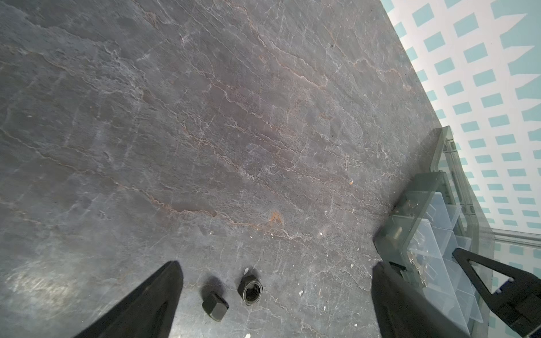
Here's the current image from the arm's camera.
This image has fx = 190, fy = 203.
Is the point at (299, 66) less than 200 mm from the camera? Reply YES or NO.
NO
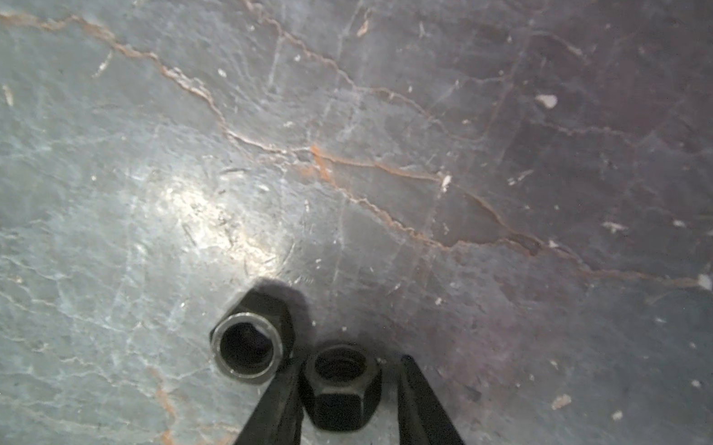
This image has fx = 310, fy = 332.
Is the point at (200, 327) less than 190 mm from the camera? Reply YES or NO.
YES
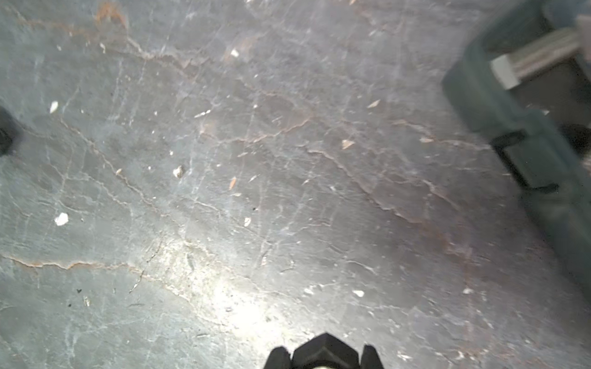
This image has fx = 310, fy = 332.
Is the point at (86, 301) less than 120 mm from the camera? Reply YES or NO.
NO
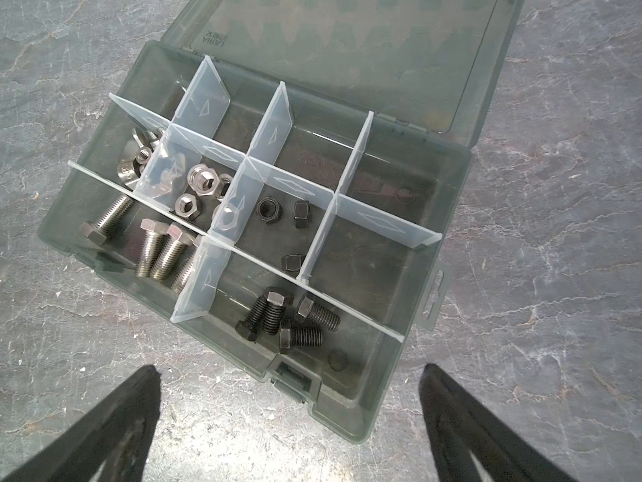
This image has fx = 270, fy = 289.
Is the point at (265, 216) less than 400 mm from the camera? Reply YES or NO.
YES
